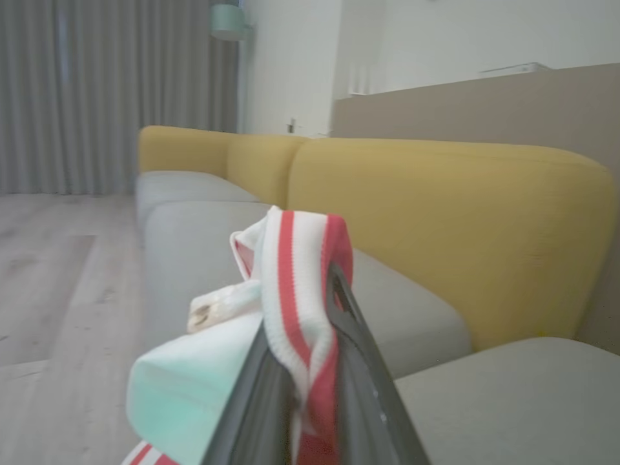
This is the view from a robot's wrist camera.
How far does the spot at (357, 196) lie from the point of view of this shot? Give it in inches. 40.3 in.
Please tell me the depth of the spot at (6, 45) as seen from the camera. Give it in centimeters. 242.7 cm.
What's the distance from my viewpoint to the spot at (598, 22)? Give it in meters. 0.883 m.
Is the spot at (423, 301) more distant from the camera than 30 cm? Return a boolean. True
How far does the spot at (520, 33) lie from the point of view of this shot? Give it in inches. 43.1 in.
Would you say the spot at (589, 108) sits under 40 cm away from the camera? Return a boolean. False
